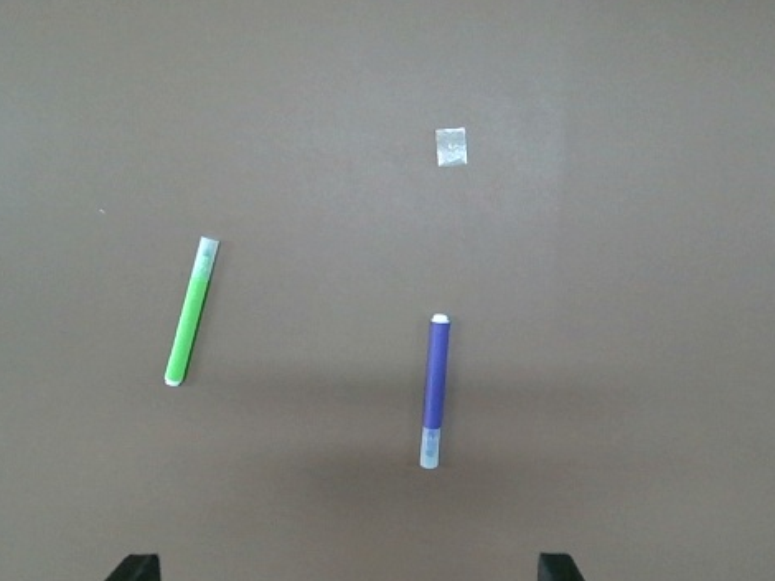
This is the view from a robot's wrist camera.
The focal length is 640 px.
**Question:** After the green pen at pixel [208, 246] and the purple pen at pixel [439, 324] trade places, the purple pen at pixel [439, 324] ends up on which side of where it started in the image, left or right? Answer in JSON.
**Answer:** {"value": "left"}

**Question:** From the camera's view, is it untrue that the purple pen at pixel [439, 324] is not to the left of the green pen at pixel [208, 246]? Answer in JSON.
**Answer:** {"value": "no"}

